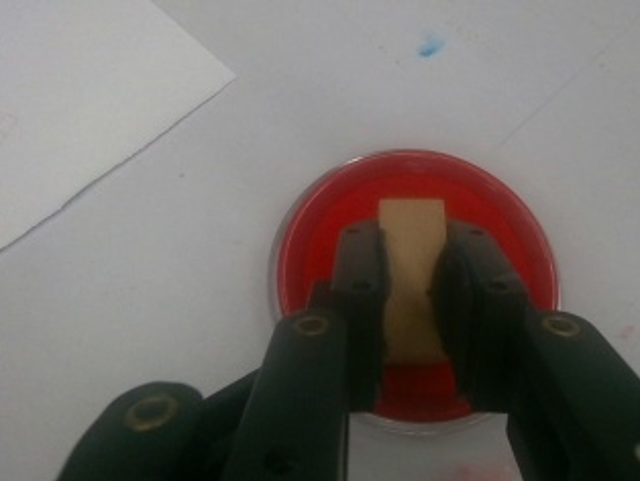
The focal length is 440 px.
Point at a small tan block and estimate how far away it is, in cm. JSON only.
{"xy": [412, 239], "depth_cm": 9.9}
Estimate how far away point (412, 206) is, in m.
0.10
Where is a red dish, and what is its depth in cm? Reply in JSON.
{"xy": [512, 219], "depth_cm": 12.8}
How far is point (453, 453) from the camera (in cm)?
11.6
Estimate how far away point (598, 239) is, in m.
0.14
